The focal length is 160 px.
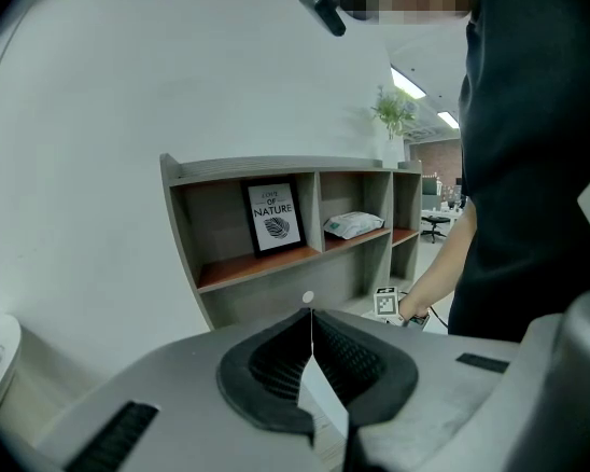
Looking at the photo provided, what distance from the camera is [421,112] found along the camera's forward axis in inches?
95.16

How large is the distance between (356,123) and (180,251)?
69.7cm

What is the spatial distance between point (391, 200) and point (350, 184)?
165 millimetres

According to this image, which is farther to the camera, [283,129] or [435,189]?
[435,189]

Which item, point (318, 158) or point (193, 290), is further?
point (318, 158)

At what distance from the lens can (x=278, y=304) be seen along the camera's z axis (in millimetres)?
547

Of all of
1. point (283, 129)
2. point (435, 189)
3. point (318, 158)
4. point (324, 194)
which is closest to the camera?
point (283, 129)

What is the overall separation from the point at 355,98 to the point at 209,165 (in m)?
0.600

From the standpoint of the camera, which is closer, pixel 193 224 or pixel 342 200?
pixel 193 224

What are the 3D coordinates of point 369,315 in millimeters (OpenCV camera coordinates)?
(327, 358, 644)

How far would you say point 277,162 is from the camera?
43.5cm

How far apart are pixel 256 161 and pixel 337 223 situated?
0.310m

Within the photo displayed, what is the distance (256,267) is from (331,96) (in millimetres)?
613

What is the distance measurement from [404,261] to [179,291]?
3.293 ft

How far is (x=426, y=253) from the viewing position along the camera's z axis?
231.3 cm

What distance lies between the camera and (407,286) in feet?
2.409

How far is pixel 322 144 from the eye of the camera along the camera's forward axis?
490 millimetres

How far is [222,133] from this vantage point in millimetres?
364

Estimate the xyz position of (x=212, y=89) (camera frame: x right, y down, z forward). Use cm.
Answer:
(-22.8, -38.0, 32.1)

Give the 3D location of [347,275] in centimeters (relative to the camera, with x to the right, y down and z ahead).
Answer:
(22.3, 17.2, 67.1)

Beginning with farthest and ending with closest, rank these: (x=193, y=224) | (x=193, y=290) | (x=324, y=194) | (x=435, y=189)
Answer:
(x=435, y=189), (x=324, y=194), (x=193, y=224), (x=193, y=290)

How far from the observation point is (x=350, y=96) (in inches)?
19.32

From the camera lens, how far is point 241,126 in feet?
1.246
